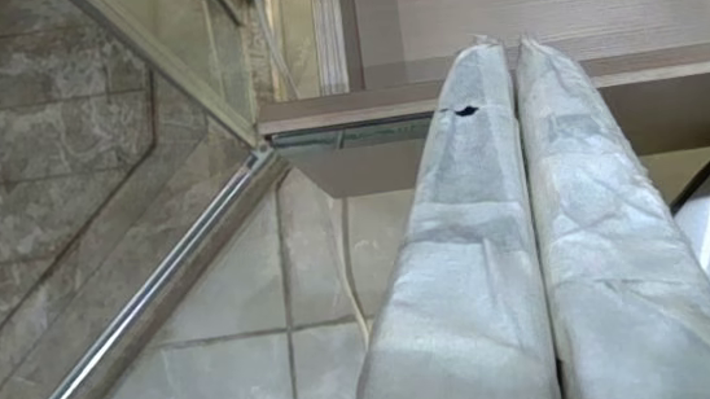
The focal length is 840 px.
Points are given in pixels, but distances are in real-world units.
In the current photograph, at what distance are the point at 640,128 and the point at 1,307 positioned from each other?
24.11 inches

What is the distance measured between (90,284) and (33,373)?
9.0cm

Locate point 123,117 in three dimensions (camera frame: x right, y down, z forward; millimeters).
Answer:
(-223, -82, 842)

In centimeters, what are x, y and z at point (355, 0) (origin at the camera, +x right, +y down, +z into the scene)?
(0.1, -14.2, 59.3)

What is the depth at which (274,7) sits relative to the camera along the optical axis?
2.733 ft

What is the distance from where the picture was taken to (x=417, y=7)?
589mm

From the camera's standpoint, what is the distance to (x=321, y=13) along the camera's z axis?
47.9 cm

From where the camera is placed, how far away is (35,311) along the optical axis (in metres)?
0.816

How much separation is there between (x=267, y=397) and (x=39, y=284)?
0.236m

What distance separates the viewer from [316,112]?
0.386 m

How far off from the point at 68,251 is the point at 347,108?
1.691ft

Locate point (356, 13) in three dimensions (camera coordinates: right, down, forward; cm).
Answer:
(0.2, -13.0, 58.2)

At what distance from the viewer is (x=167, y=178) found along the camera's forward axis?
32.46 inches

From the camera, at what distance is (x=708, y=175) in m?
0.569

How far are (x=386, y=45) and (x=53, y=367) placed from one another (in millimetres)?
447

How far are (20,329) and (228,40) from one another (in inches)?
12.81

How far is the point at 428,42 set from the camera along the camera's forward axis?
58.4cm

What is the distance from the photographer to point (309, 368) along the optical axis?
807mm
